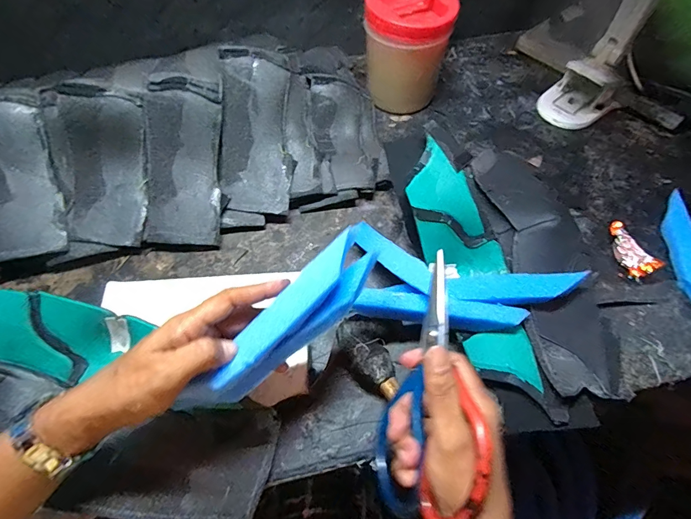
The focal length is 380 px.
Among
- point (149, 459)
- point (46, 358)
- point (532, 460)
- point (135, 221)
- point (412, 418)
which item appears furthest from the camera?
point (532, 460)

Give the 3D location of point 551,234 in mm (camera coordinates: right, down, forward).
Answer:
(218, -27, 400)

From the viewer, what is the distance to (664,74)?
1.757 feet

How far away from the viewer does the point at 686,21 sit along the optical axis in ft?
1.635

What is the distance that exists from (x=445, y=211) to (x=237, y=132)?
0.891 feet

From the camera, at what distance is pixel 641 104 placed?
0.564m

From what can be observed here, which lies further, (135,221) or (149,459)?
(135,221)

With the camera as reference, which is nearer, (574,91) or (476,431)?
(476,431)

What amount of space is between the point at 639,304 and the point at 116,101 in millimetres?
638

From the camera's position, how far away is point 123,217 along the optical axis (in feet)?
1.494

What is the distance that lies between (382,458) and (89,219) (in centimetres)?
42.2

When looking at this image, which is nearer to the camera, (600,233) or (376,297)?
(376,297)

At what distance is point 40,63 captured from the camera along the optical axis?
623 millimetres

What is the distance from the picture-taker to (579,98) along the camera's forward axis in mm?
579

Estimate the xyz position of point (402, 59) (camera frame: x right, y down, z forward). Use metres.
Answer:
(0.078, -0.274, 0.517)

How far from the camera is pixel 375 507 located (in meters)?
0.466

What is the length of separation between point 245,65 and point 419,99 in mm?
258

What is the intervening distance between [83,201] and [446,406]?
1.528 feet

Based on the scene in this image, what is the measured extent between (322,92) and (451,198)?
0.251 metres

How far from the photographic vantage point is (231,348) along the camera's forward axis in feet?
0.908

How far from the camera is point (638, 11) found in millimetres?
468

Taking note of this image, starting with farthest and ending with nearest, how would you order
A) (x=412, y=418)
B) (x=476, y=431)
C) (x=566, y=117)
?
(x=566, y=117) > (x=412, y=418) > (x=476, y=431)

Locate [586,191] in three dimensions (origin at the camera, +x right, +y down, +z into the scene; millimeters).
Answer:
(326, -92, 511)
